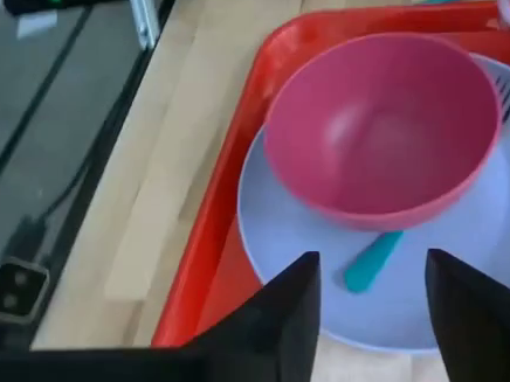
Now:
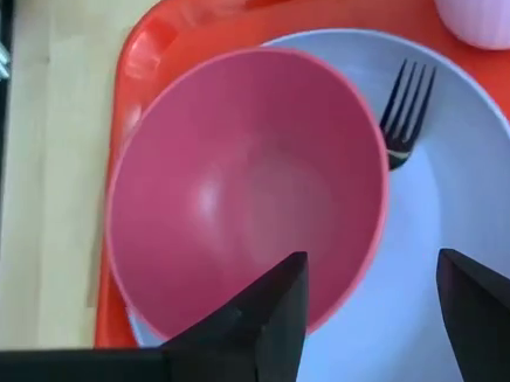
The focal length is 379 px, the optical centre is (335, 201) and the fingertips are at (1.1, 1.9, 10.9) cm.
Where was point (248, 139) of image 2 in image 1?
[376, 101]
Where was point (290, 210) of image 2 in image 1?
[398, 158]
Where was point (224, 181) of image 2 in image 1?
[349, 125]
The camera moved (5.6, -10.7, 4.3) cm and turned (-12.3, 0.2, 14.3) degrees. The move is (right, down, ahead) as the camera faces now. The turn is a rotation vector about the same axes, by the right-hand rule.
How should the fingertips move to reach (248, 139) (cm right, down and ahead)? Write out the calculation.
Same point in image 1: (376, 101)
Lens distortion: small
Corrected for the turn = (376, 101) rotated by (12.3, -0.2, -14.3) degrees = (339, 0)
Disparity in y = 0 - 139 = -139 px
Pixels from centre = 0 - 201 = -201 px
Depth = (focal length * move down - pixels from centre * move ahead) / disparity = (379 * (-10.7) - (-201) * 4.3) / (-139) = (-4055.3 - (-864.3)) / (-139) = -3191 / (-139) = 23.0 cm
Right of the camera = (x - centre x) * depth / focal length = (248 - 335) * 23.0 / 379 = -5.3 cm
Down from the camera = (y - centre y) * depth / focal length = (139 - 201) * 23.0 / 379 = -3.8 cm
Offset = (right, down, depth) - fingertips = (-5.3, -3.8, 23.0) - (1.1, 1.9, 10.9) = (-6.4, -5.7, 12.1) cm
If I closed now, would that point be between the fingertips? no
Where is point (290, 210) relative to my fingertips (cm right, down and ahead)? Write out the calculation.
Same point in image 1: (398, 158)
Lens distortion: small
Corrected for the turn = (398, 158) rotated by (12.3, -0.2, -14.3) degrees = (376, 58)
Disparity in y = 58 - 210 = -152 px
Pixels from centre = 58 - 201 = -143 px
Depth = (focal length * move down - pixels from centre * move ahead) / disparity = (379 * (-10.7) - (-143) * 4.3) / (-152) = (-4055.3 - (-614.9)) / (-152) = -3440.4 / (-152) = 22.6 cm
Right of the camera = (x - centre x) * depth / focal length = (290 - 335) * 22.6 / 379 = -2.7 cm
Down from the camera = (y - centre y) * depth / focal length = (210 - 201) * 22.6 / 379 = 0.5 cm
Offset = (right, down, depth) - fingertips = (-2.7, 0.5, 22.6) - (1.1, 1.9, 10.9) = (-3.8, -1.4, 11.7) cm
If I closed now, would that point be between the fingertips? no
